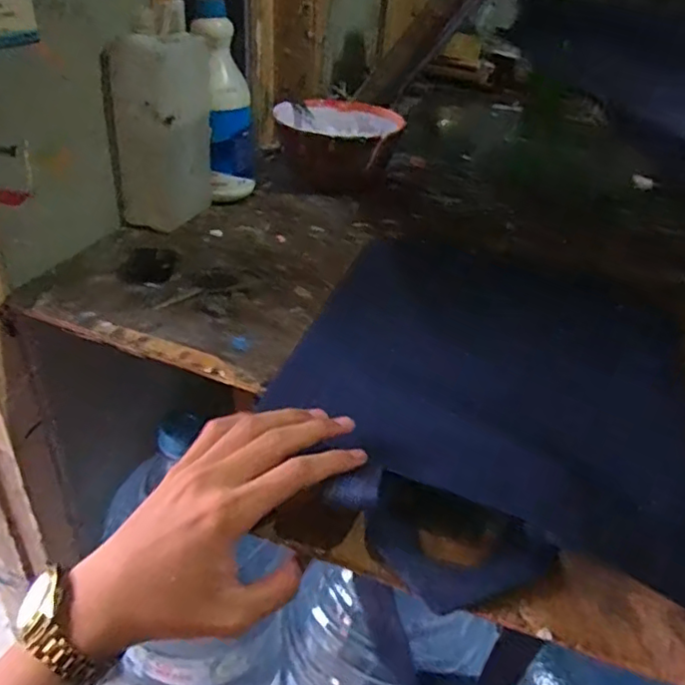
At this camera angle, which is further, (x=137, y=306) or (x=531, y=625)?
(x=137, y=306)

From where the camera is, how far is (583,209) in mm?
1407

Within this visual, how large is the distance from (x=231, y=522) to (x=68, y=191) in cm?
41.6

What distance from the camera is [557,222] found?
143.1 cm

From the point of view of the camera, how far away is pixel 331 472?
34.5cm

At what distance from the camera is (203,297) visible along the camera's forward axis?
1.833ft

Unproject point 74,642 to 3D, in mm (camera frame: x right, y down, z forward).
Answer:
(-137, 153, 306)

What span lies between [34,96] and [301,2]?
2.159 ft

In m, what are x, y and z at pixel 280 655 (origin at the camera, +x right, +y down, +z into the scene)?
(-0.082, 0.409, 0.800)

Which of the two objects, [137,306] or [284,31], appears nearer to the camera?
[137,306]

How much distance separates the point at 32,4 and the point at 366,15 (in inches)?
37.37

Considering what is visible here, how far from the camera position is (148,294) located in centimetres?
56.4

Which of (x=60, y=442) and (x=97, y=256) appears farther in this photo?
(x=60, y=442)

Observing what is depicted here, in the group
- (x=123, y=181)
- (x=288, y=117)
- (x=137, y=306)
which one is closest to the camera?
(x=137, y=306)

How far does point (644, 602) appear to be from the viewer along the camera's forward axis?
34.2 cm

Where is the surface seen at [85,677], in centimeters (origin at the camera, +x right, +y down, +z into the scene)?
(-13.5, 17.5, 31.5)

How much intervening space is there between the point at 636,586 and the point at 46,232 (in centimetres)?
55.8

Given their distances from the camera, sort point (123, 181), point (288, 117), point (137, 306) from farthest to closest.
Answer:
point (288, 117) → point (123, 181) → point (137, 306)

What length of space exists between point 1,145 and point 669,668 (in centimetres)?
57.7

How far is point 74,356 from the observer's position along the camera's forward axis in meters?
0.622

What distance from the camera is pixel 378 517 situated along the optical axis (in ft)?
1.228

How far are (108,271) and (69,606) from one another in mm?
354

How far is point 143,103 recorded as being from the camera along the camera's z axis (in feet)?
1.927
